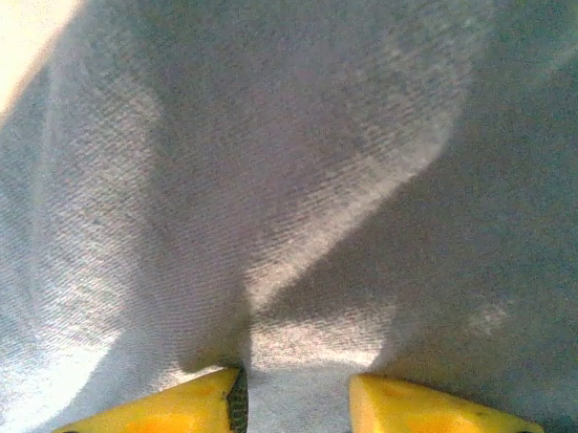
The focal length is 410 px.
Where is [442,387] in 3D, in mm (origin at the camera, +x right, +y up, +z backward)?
(30, -34, -80)

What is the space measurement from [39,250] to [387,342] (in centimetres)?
8.0

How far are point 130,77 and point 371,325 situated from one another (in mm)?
62

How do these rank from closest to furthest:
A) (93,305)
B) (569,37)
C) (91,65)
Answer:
(569,37) → (91,65) → (93,305)

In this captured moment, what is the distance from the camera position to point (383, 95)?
0.06 metres

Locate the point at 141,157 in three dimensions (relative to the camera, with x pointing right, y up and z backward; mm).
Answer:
(-28, 11, -78)

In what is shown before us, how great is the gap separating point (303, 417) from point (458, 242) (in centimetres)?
6.0

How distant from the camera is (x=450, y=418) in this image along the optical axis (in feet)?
0.22

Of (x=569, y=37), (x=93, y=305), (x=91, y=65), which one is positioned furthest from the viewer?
(x=93, y=305)

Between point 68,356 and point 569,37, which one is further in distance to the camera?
point 68,356

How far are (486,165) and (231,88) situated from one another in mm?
40

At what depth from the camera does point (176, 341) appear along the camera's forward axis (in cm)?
9.5

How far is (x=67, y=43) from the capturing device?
0.236ft

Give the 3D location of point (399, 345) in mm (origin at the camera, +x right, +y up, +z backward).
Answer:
(22, -25, -79)

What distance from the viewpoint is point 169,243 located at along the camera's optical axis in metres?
0.09

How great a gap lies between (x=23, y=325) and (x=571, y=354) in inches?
5.07

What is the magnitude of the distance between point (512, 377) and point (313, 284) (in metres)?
0.04

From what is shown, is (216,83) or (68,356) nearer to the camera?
(216,83)

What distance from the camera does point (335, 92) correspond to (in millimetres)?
62

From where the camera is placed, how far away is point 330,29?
58 millimetres

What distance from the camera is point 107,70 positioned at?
72 millimetres

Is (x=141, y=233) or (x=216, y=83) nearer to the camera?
(x=216, y=83)

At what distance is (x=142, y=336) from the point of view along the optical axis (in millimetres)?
98
